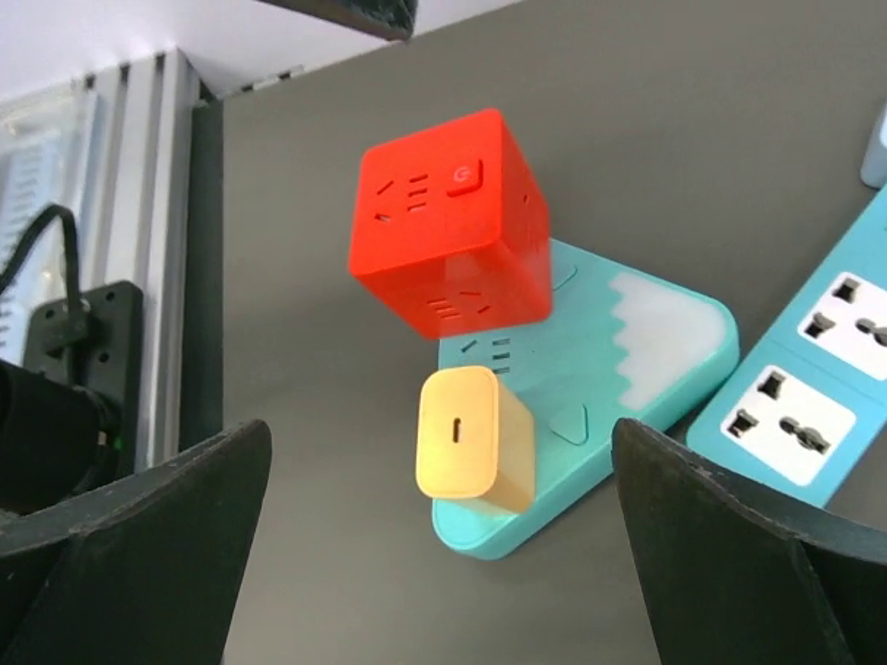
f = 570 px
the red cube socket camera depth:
18.9 centimeters
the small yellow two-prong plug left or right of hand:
Right
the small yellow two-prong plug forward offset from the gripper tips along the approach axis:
1.0 centimeters
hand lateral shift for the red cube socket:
Right: 0.2 centimeters
